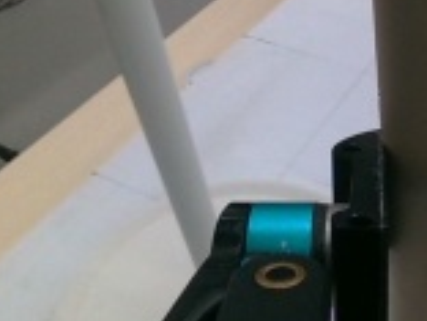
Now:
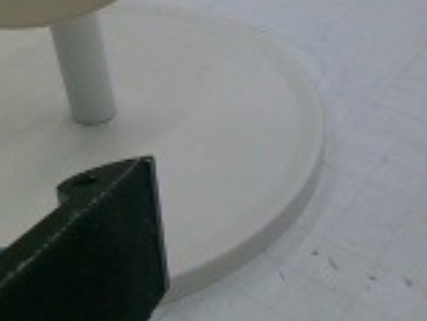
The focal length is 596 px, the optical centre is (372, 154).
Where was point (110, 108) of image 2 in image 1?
hidden
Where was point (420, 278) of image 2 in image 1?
out of view
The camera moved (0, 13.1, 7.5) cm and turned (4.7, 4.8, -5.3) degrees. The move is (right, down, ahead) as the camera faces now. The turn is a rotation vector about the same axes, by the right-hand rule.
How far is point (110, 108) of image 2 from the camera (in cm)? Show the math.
Same point in image 1: hidden, so can't triangulate
Depth by eye ≈ 26.4 cm
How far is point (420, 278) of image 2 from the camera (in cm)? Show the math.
Same point in image 1: out of view, so can't triangulate
Depth by eye ≈ 23.6 cm
